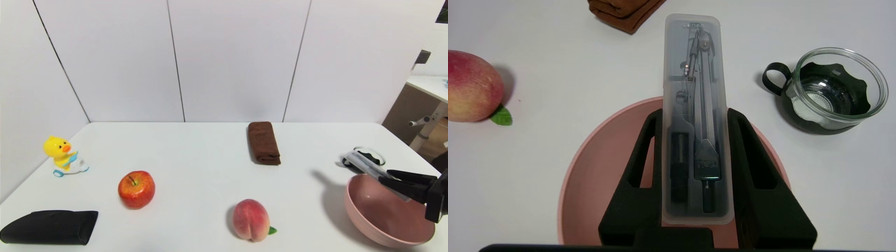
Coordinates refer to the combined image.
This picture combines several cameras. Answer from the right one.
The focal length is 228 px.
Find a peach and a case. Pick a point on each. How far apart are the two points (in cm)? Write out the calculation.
Peach: at (472, 86), depth: about 23.6 cm
Case: at (695, 69), depth: about 12.5 cm
Difference in the image plane: about 22.4 cm
Depth difference = 23.6 - 12.5 = 11.1 cm
Straight-line distance = sqrt(difference in the image plane^2 + depth difference^2) = sqrt(22.4^2 + 11.1^2) = 25.0 cm
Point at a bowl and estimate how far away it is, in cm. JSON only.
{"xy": [588, 182], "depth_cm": 17.6}
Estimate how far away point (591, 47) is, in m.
0.32
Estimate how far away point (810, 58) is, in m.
0.23
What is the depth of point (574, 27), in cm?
33.9
